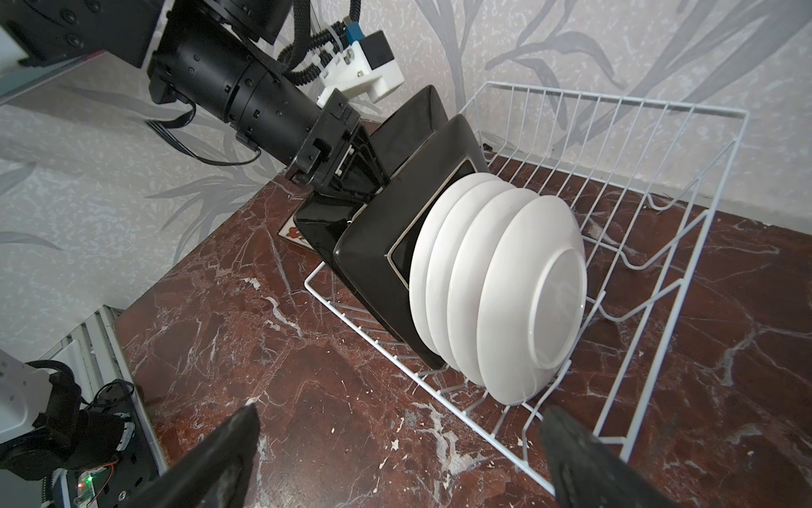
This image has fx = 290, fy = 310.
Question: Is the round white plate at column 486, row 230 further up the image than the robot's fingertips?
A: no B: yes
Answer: B

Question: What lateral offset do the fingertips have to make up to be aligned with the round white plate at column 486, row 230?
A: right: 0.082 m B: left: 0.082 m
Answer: A

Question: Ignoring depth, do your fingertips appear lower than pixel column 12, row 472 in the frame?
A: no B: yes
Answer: A

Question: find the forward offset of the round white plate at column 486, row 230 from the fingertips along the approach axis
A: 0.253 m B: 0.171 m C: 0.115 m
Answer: B

